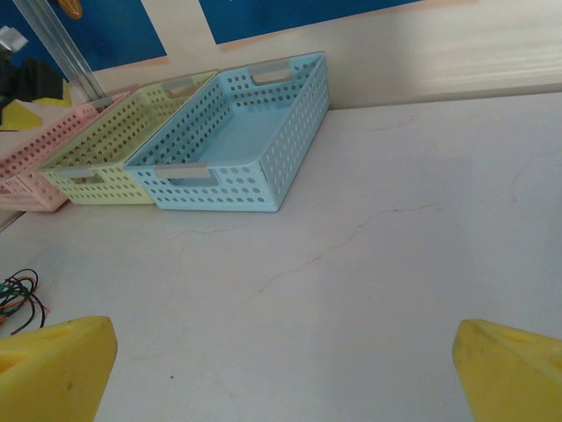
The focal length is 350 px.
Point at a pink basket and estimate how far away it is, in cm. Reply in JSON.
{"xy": [26, 191], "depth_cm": 56.5}
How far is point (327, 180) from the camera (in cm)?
43.0
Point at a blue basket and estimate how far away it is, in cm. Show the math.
Position in the image: (229, 153)
Endpoints: (177, 209), (326, 67)
Apparent span = √((326 - 177)² + (209 - 67)²) = 206 px
Real span ≈ 30.9 cm
Depth = focal length × real span / apparent span = 350 × 30.9 / 206 = 52.5 cm
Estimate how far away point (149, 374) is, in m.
0.303
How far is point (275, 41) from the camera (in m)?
0.568
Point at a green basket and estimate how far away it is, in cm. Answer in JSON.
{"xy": [86, 169], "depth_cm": 48.2}
